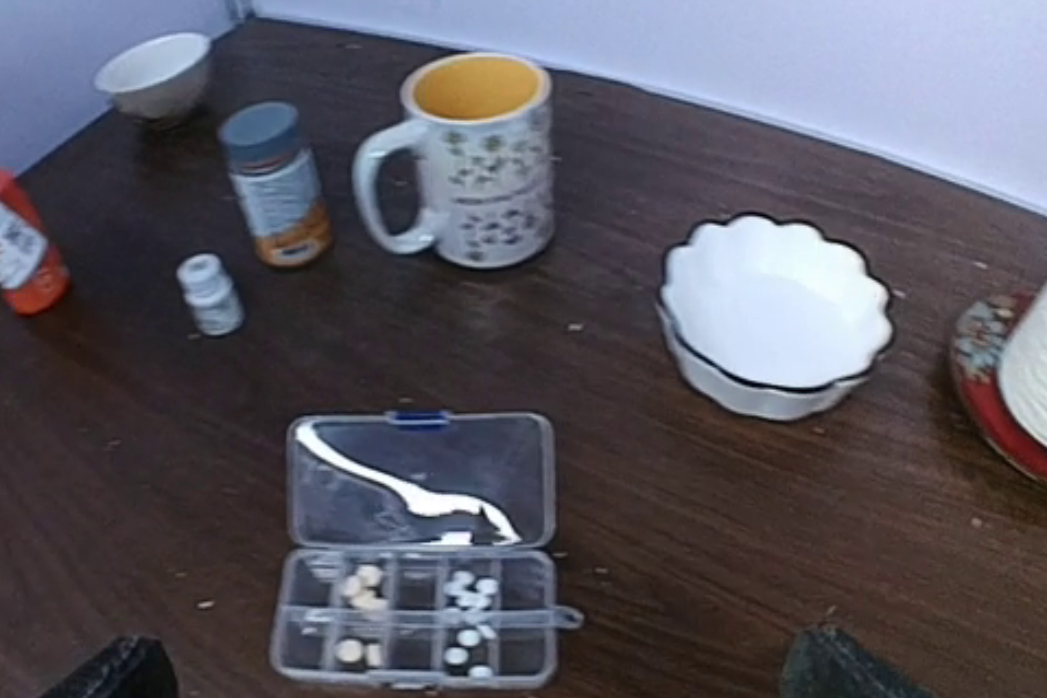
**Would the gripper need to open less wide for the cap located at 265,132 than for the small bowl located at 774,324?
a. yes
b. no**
a.

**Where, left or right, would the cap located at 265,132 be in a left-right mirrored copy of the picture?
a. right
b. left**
a.

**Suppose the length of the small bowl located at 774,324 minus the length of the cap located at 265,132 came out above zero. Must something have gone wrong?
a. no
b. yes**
a.

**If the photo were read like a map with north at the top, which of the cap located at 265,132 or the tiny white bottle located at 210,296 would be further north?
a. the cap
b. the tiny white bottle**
a.

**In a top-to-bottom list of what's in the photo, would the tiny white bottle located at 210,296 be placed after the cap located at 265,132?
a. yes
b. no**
a.

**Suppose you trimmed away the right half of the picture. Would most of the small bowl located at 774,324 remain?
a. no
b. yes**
a.

